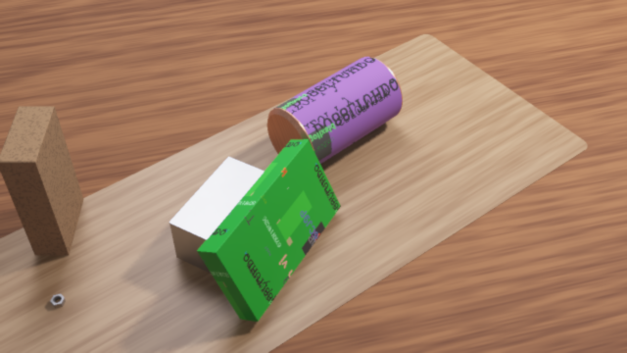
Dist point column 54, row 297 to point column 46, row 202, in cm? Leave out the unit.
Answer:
7.8
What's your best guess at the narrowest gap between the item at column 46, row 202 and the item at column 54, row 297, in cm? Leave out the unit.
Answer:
4.3
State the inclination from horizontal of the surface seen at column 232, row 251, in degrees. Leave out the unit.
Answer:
64
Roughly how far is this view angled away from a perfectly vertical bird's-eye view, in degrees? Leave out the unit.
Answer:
44
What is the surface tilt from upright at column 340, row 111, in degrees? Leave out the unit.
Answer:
49
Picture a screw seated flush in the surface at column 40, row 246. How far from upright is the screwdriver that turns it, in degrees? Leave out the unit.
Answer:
90
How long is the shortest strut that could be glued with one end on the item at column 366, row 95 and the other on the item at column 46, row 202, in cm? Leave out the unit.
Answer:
17.7
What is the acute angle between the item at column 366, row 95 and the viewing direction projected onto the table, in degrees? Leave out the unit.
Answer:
48
